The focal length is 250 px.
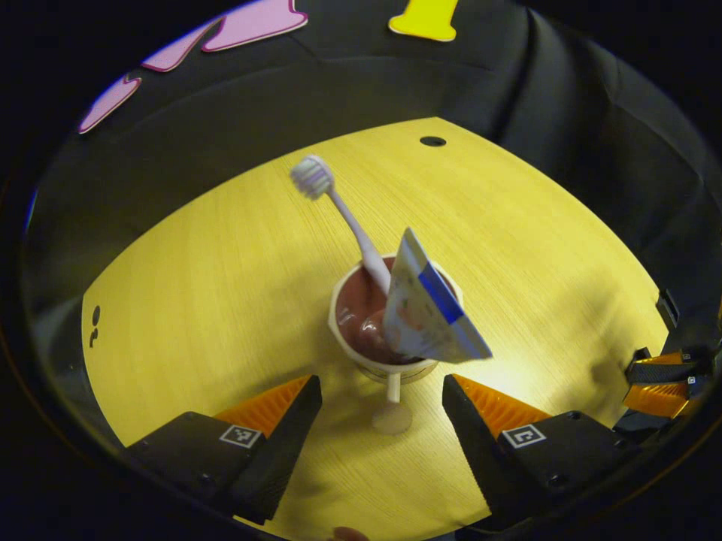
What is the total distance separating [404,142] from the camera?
397 mm

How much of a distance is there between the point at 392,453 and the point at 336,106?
1.860 ft

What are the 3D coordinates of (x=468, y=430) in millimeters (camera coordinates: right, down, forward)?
(49, 86, 81)

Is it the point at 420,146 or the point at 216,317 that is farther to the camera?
the point at 420,146

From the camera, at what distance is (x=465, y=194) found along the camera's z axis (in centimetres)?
31.6

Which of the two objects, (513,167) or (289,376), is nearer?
(289,376)

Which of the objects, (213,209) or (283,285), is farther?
(213,209)

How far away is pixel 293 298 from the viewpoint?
0.257m

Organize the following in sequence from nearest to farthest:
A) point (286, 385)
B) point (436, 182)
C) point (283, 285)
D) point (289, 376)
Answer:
point (286, 385) < point (289, 376) < point (283, 285) < point (436, 182)

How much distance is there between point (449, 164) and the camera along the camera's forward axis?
1.165 feet

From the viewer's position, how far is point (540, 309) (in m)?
0.222

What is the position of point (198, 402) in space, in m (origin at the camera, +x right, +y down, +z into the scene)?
(-0.204, 0.177, 0.199)

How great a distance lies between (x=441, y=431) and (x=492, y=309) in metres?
0.157

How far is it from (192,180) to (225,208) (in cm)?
9.8

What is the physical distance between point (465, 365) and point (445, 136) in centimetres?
47.9

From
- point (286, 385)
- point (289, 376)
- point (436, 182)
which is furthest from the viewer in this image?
point (436, 182)

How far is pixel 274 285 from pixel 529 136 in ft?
2.534

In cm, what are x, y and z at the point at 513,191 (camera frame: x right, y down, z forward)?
(24.3, -14.9, 31.4)

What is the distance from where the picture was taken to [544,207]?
292mm

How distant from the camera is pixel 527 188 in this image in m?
0.316

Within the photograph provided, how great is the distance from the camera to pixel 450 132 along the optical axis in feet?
1.372

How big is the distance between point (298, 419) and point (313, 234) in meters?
0.247

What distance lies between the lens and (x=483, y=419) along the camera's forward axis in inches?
2.97
